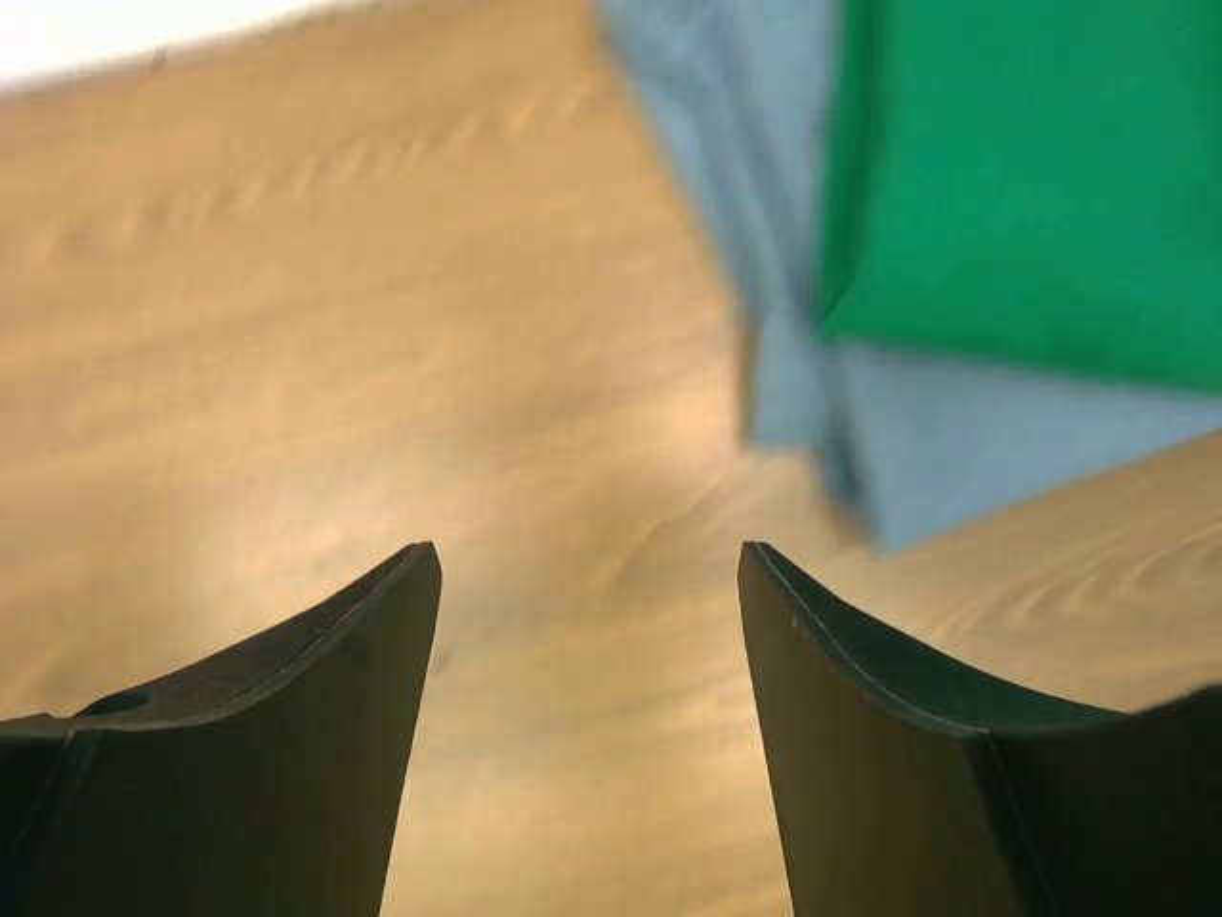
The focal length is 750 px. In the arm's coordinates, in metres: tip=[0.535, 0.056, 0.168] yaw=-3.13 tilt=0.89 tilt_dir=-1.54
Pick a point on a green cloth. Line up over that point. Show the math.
Green cloth: pixel (1024, 180)
Spot straight below the gripper: (609, 518)
Offset right in the picture ~ 0.133 m
Offset up in the picture ~ 0.109 m
Picture right, in the arm's axes = (cos(yaw), sin(yaw)) = (cos(-3.13), sin(-3.13)) = (-1.000, -0.012)
Picture up, in the arm's axes = (-sin(yaw), cos(yaw)) = (0.012, -1.000)
Move = offset right * picture right + offset up * picture up = 0.133 * (-1.000, -0.012) + 0.109 * (0.012, -1.000) = (-0.132, -0.111) m
Goal = tip + move = (0.535, 0.056) + (-0.132, -0.111) = (0.403, -0.055) m
Distance to move = sqrt((-0.132)**2 + (-0.111)**2) = 0.172 m
Already lined up (within 0.02 m)? 0.172 >= 0.02, so no
